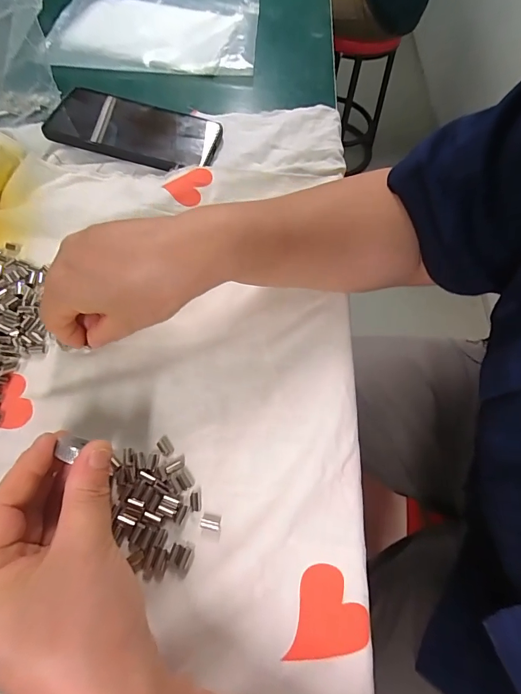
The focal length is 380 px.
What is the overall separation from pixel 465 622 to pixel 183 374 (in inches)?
12.89

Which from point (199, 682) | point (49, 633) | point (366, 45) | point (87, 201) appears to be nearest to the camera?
point (49, 633)

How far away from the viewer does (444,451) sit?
413 millimetres

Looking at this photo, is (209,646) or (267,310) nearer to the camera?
(209,646)

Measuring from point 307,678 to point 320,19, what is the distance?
0.692 m

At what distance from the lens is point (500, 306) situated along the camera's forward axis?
0.249 m

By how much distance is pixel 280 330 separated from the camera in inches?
11.40

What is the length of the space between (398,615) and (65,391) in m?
0.369

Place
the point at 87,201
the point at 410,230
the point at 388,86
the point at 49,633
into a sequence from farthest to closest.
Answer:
the point at 388,86 > the point at 87,201 > the point at 410,230 > the point at 49,633

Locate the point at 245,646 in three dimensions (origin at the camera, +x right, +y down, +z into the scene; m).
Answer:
(-0.008, 0.154, 0.200)

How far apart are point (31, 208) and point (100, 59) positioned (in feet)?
0.830

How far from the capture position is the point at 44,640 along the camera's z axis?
0.148 metres

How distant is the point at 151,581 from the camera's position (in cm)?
21.4

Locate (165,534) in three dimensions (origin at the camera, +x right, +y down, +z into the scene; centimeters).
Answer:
(-5.5, 10.8, 22.3)

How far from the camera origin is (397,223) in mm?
262

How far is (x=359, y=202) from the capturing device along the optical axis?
0.264m

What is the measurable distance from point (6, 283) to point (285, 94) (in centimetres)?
36.2

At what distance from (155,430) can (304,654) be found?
14.8cm

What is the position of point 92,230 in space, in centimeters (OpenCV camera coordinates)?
(-10.0, -7.0, 22.5)

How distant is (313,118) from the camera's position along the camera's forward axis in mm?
408

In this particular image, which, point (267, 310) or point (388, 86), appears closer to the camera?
point (267, 310)

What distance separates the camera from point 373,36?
107.5cm

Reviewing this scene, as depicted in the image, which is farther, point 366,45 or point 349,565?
point 366,45
